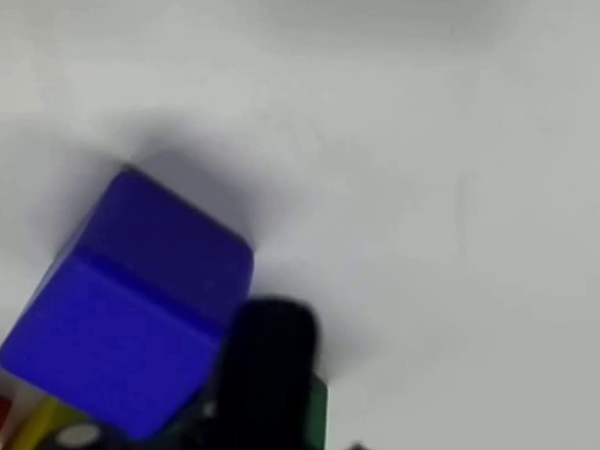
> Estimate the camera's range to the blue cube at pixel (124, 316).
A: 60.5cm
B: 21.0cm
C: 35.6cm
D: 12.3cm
B
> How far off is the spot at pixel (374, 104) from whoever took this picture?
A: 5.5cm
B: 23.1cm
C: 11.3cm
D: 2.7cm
B
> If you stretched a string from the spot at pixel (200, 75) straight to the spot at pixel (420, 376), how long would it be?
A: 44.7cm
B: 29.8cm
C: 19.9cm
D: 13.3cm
D
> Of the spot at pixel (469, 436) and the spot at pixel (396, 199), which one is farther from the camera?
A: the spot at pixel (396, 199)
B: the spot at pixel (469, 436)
B
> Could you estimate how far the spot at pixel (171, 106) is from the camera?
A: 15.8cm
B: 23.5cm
B
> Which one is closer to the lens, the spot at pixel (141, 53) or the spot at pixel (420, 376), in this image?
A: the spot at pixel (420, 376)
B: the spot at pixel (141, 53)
B
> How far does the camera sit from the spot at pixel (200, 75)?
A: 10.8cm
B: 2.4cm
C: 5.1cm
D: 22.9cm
D
